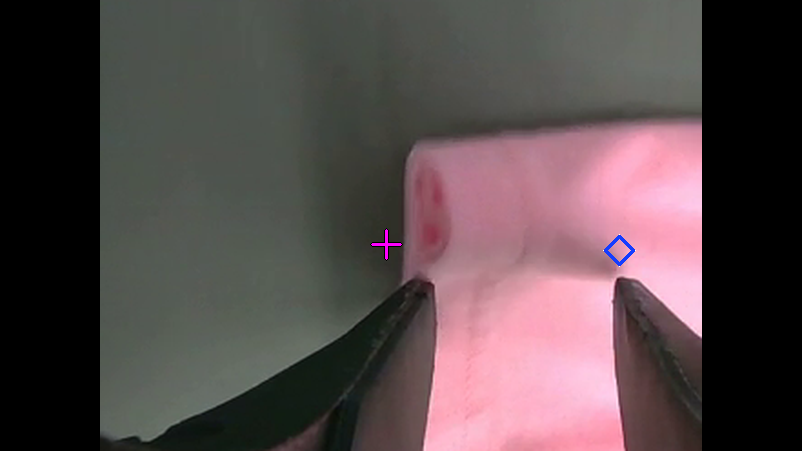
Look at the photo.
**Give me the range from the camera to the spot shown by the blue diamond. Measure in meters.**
0.162 m

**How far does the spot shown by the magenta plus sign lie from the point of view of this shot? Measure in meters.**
0.150 m

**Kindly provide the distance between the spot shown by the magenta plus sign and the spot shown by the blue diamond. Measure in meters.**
0.055 m

